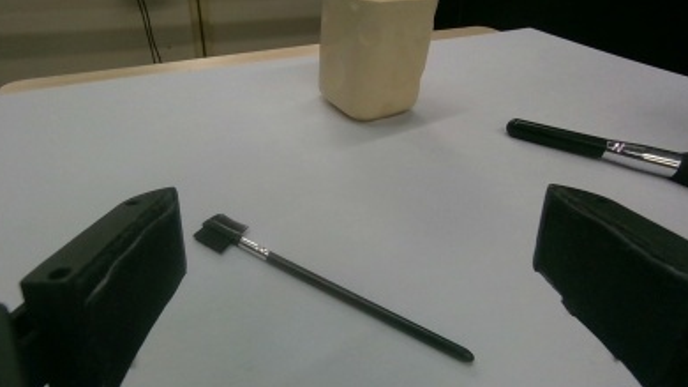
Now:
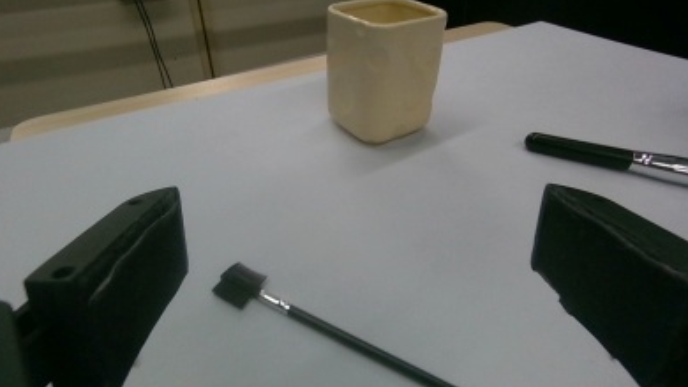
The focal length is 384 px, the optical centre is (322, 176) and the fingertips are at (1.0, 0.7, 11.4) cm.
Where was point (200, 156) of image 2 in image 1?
[190, 122]
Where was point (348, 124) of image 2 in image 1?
[337, 100]
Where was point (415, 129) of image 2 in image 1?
[402, 110]
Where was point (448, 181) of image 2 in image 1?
[431, 157]
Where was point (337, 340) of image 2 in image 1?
[316, 285]
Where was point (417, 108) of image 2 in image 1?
[404, 87]
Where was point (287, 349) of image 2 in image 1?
[264, 291]
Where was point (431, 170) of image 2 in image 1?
[415, 147]
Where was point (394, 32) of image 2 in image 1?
[387, 8]
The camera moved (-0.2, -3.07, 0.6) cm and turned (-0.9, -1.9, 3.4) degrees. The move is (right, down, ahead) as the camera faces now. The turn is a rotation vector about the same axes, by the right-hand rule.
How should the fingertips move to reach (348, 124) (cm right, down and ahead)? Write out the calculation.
Same point in image 1: (337, 100)
Lens distortion: small
With the camera's turn undone = (337, 100) rotated by (0.9, 1.9, -3.4) degrees = (345, 92)
Parallax in y = 92 − 124 = -32 px
Pixels from centre = 92 − 176 = -84 px
Depth = (focal length × move down − pixels from centre × move ahead) / parallax = (384 × (-3.07) − (-84) × 0.6) / (-32) = (-1178.88 − (-50.4)) / (-32) = -1128.48 / (-32) = 35.3 cm
Right of the camera = (x − centre x) × depth / focal length = (348 − 322) × 35.3 / 384 = 2.4 cm
Down from the camera = (y − centre y) × depth / focal length = (124 − 176) × 35.3 / 384 = -4.8 cm
From the fingertips = (right, down, depth) − fingertips = (2.4, -4.8, 35.3) − (1.0, 0.7, 11.4) = (1.4, -5.5, 23.9) cm
Between the fingers? no
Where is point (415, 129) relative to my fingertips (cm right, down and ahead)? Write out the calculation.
Same point in image 1: (402, 110)
Lens distortion: small
With the camera's turn undone = (402, 110) rotated by (0.9, 1.9, -3.4) degrees = (411, 98)
Parallax in y = 98 − 129 = -31 px
Pixels from centre = 98 − 176 = -78 px
Depth = (focal length × move down − pixels from centre × move ahead) / parallax = (384 × (-3.07) − (-78) × 0.6) / (-31) = (-1178.88 − (-46.8)) / (-31) = -1132.08 / (-31) = 36.5 cm
Right of the camera = (x − centre x) × depth / focal length = (415 − 322) × 36.5 / 384 = 8.8 cm
Down from the camera = (y − centre y) × depth / focal length = (129 − 176) × 36.5 / 384 = -4.5 cm
From the fingertips = (right, down, depth) − fingertips = (8.8, -4.5, 36.5) − (1.0, 0.7, 11.4) = (7.8, -5.2, 25.1) cm
Between the fingers? no
